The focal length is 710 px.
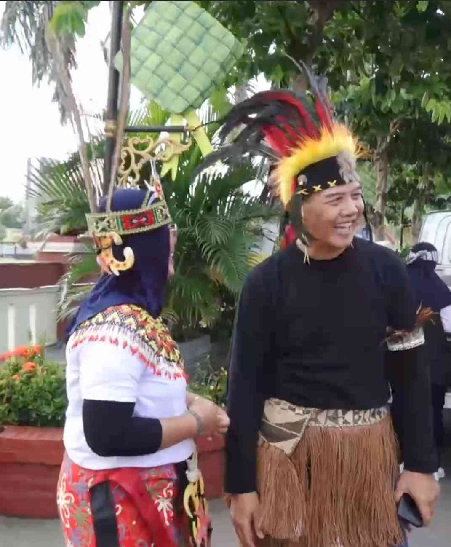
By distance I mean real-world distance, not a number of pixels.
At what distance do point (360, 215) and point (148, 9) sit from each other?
85cm

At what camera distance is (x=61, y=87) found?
1.70 meters

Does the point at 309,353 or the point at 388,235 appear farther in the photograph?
the point at 388,235

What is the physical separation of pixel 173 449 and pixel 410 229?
12.1 metres

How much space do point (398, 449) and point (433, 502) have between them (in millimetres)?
173

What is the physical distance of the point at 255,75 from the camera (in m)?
2.60

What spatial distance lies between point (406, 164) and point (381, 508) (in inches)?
312

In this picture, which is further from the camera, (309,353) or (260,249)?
(260,249)

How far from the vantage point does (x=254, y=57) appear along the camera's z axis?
2.42 metres

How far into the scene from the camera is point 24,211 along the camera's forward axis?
5.38 m

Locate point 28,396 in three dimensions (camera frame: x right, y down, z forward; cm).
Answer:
(-110, 69, 395)

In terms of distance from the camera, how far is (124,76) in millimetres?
1536

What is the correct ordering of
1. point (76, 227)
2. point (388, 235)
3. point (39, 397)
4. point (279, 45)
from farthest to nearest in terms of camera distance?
point (388, 235) > point (76, 227) > point (39, 397) > point (279, 45)

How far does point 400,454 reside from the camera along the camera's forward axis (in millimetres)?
2092

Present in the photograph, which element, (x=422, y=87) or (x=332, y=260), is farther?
(x=422, y=87)

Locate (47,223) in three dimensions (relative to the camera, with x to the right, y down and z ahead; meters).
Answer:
(-1.24, -0.35, 4.93)

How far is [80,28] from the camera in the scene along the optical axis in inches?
52.5

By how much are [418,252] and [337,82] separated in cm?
198

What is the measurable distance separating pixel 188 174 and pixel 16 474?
7.21ft

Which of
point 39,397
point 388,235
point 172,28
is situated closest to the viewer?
point 172,28

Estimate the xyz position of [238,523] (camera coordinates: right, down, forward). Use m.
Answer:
(0.04, 0.72, 2.05)

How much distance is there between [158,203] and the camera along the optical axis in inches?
72.5

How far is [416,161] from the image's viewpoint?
805 cm
